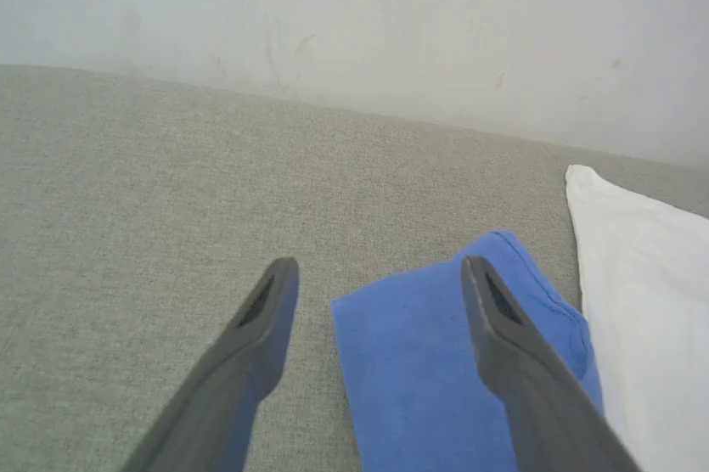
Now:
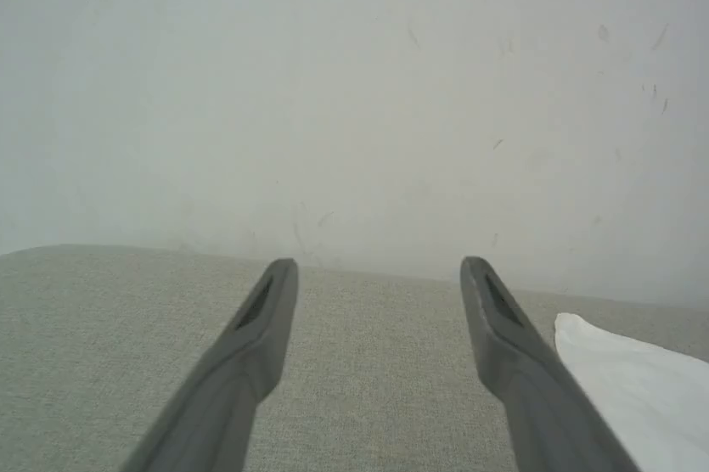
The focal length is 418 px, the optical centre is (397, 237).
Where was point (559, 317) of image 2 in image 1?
[571, 169]
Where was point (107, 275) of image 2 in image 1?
[42, 101]
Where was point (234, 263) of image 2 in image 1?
[200, 91]
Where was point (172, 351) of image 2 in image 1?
[138, 192]
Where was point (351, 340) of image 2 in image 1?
[349, 186]
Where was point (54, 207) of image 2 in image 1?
out of view
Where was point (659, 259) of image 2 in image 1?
[670, 114]
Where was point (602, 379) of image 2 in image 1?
[615, 236]
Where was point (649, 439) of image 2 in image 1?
[660, 297]
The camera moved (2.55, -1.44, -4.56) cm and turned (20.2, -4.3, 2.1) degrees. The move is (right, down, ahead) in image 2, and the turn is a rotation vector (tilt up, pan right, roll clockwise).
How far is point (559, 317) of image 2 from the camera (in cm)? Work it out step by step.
Match in image 1: (571, 169)
Lens distortion: small
With the camera's turn undone = (571, 169) rotated by (-20.2, 4.3, -2.1) degrees = (610, 311)
Disparity in x = 610 - 559 = 51 px
Pixels from centre = 610 - 397 = 213 px
Depth = (focal length * move right - pixels from centre * move ahead) / disparity = (418 * 2.55 - 213 * (-4.56)) / 51 = (1065.9 - (-971.28)) / 51 = 2037.18 / 51 = 39.9 cm
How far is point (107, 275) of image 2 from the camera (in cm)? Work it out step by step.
Match in image 1: (42, 101)
Lens distortion: too large to triangulate
Estimated depth: about 39.6 cm
